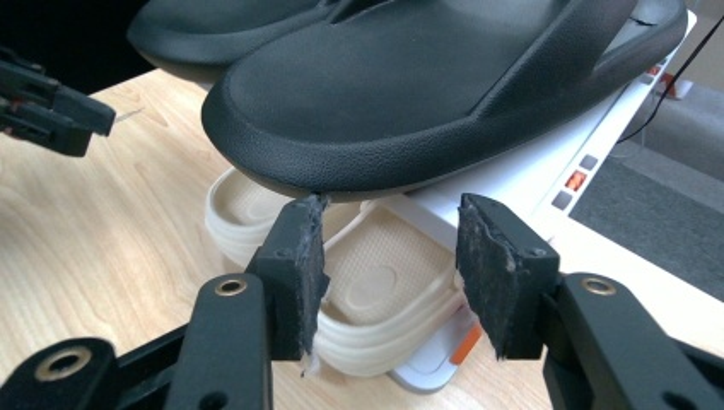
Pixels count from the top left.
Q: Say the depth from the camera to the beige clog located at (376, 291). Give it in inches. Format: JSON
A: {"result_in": 9.7}
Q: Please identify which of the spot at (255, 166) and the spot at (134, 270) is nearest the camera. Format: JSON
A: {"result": "spot at (255, 166)"}
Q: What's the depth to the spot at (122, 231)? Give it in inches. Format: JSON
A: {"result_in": 12.9}
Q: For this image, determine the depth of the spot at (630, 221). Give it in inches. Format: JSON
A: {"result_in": 46.9}
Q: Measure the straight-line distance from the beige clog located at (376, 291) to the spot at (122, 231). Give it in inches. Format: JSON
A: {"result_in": 9.5}
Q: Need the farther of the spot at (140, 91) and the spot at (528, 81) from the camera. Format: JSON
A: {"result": "spot at (140, 91)"}
